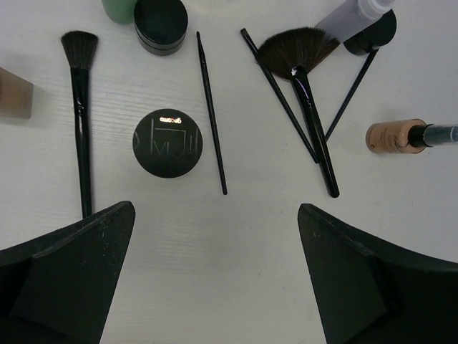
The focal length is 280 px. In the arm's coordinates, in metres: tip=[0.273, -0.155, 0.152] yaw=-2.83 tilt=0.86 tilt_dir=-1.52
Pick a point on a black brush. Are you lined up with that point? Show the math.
Black brush: at (80, 44)
Going straight down, the gripper lands at: (182, 185)
Offset right in the image ≈ -0.088 m
Offset up in the image ≈ 0.124 m
Image right, in the arm's axes = (cos(yaw), sin(yaw)) = (cos(-2.83), sin(-2.83)) = (-0.952, -0.307)
Image up, in the arm's axes = (-sin(yaw), cos(yaw)) = (0.307, -0.952)
Move = offset right × image right + offset up × image up = -0.088 × (-0.952, -0.307) + 0.124 × (0.307, -0.952) = (0.122, -0.091) m
Target = tip + move = (0.273, -0.155) + (0.122, -0.091) = (0.395, -0.246) m
Length of the move = √(0.122² + (-0.091)²) = 0.152 m
Lined up (within 0.02 m)? 0.152 ≥ 0.02, so no
